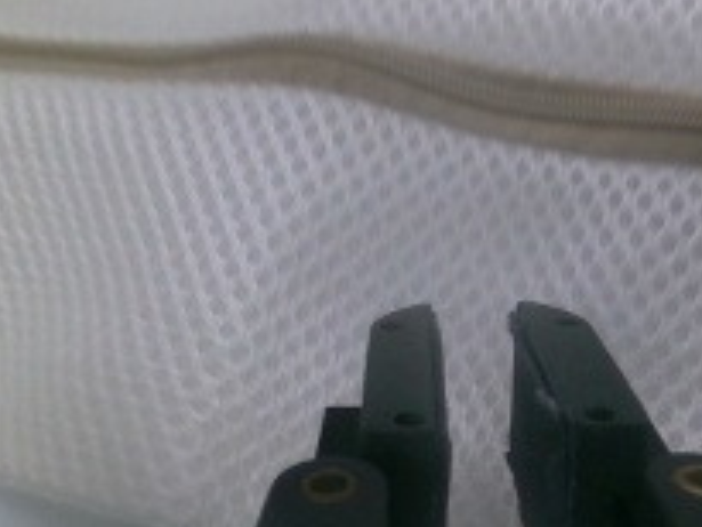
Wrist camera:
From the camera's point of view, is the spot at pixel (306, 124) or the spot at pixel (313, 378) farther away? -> spot at pixel (306, 124)
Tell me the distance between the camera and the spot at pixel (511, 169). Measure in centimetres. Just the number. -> 14.5
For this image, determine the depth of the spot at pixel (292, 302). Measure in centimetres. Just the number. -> 14.8
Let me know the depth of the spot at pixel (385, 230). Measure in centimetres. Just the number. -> 15.1
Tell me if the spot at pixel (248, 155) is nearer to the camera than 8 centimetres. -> nope
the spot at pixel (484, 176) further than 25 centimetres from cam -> nope
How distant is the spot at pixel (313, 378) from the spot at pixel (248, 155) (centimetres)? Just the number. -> 5.4
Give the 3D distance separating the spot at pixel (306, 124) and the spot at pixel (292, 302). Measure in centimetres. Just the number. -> 4.2
